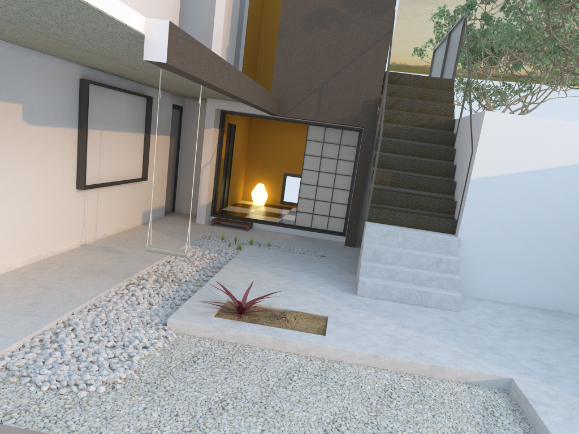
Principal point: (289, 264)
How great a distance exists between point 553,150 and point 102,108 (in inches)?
218

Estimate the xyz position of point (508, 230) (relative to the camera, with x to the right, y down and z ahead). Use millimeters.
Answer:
(2664, -406, 6086)

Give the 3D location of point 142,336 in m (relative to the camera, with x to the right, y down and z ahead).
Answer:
(-1.18, 0.58, 4.02)

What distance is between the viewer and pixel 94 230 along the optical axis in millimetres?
6702

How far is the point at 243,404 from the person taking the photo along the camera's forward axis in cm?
329

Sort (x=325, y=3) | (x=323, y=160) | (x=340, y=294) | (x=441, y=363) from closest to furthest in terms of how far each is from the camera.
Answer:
(x=441, y=363)
(x=340, y=294)
(x=325, y=3)
(x=323, y=160)

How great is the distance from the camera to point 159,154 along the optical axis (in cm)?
858

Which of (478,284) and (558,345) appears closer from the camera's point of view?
(558,345)

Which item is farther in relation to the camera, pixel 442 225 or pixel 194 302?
pixel 442 225

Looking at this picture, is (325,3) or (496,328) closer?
(496,328)

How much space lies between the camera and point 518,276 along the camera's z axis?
6191mm

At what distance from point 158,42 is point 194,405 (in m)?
2.34

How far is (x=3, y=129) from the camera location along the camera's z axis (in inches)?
184

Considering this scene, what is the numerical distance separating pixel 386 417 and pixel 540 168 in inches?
159

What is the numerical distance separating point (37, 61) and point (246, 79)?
6.96 ft

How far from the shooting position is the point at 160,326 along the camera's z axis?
427 cm

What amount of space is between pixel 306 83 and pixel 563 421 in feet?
20.6

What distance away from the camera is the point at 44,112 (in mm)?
5234

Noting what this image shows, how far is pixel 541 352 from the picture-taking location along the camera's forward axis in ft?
15.3

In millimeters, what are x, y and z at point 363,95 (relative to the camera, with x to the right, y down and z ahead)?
(1185, -2684, 7953)

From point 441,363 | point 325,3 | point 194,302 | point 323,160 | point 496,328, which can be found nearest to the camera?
point 441,363

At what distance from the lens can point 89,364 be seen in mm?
3512

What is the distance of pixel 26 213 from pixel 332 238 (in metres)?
5.34
